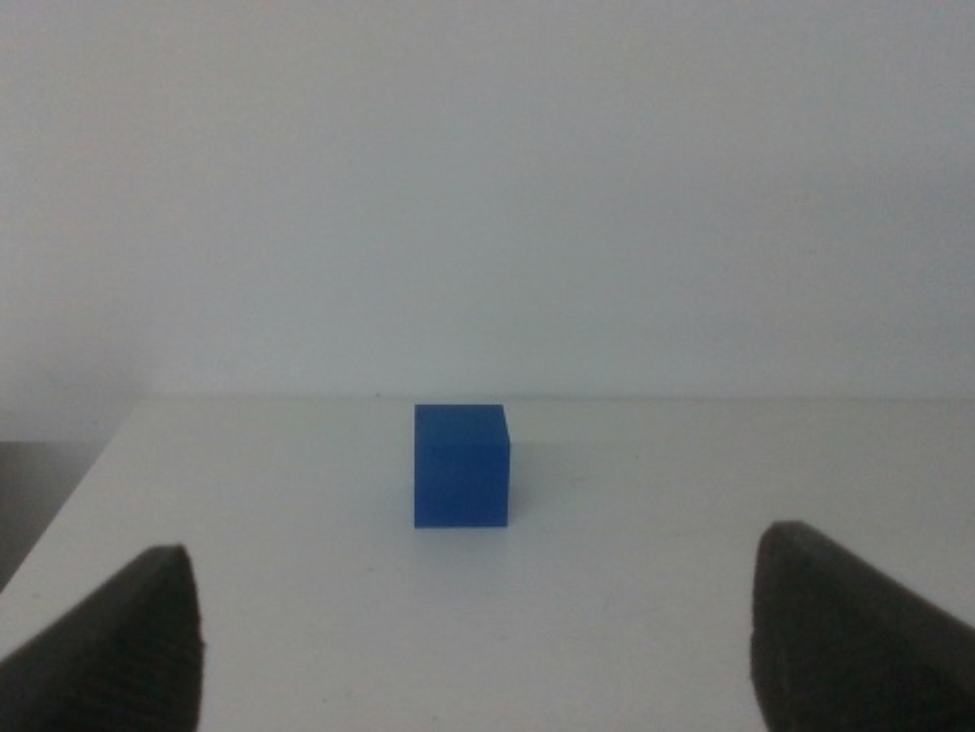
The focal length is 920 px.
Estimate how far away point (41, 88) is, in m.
0.572
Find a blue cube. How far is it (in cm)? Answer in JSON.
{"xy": [460, 466], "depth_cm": 47.7}
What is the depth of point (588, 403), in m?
0.649
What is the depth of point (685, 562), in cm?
46.7
